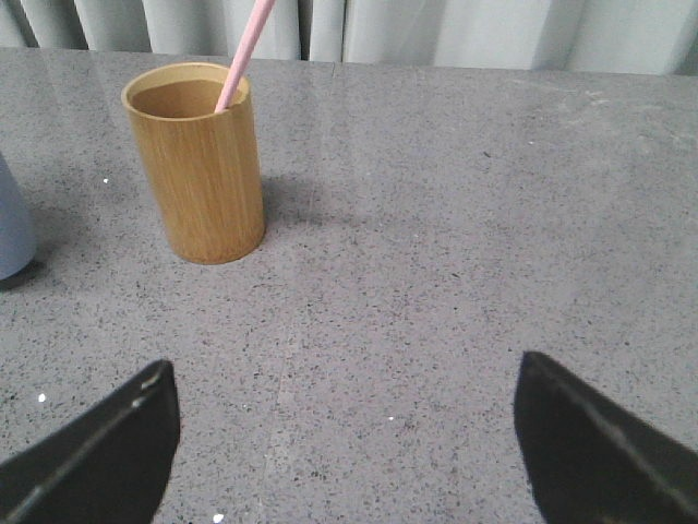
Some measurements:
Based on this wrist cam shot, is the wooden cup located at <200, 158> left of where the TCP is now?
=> Yes
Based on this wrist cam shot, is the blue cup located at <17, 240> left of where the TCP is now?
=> Yes
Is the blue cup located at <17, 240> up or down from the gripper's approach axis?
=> In the gripper's own frame, the vertical direction toward the blue cup located at <17, 240> is down.
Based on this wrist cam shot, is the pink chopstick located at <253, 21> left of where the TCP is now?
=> Yes
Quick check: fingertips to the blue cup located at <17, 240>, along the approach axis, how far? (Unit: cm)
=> Close to 26.4 centimetres.
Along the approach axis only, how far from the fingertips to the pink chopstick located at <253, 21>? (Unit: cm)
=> Still 21.0 centimetres.
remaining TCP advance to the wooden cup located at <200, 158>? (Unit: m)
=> It's 0.247 metres.
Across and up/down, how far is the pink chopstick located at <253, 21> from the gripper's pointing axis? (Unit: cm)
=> It's 5.3 centimetres to the left and 8.3 centimetres up.
